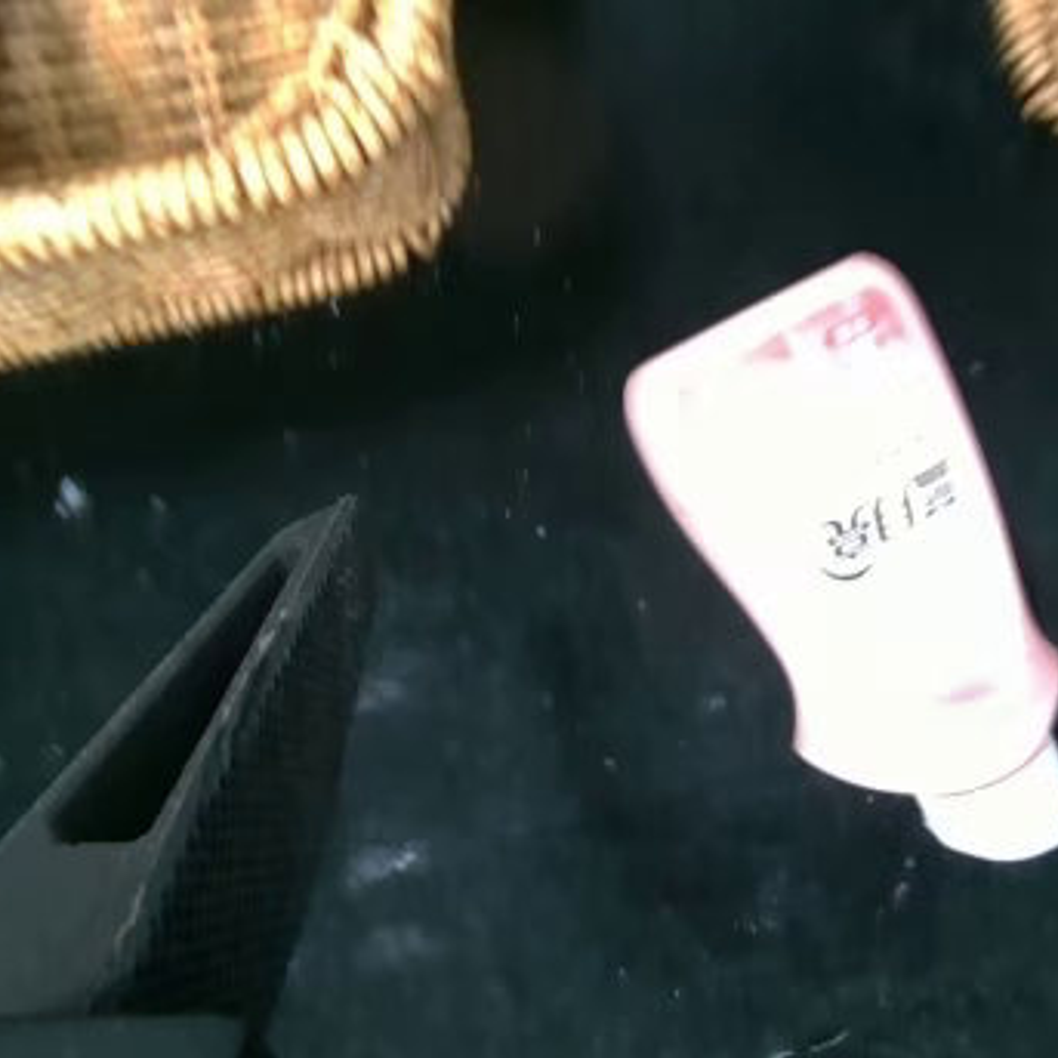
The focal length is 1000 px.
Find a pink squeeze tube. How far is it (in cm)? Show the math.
Position in the image: (880, 529)
Edge pixels: (745, 313), (982, 787)
Size in pixels = √((982 - 745)² + (787 - 313)²) = 530 px
True size ≈ 9.5 cm
Depth = focal length × true size / size in pixels = 1000 × 9.5 / 530 = 17.9 cm
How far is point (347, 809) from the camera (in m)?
0.191
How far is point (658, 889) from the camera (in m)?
0.199
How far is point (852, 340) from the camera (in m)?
0.169
